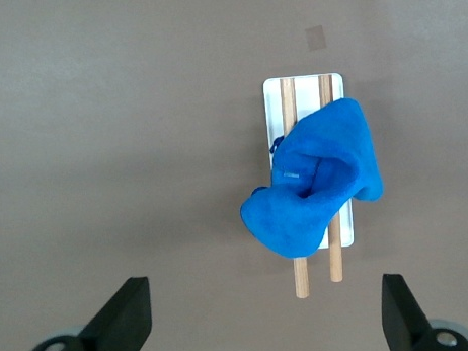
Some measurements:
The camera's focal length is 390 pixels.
You point straight at the blue towel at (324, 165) after moving 4.0 cm right and 1.4 cm up.
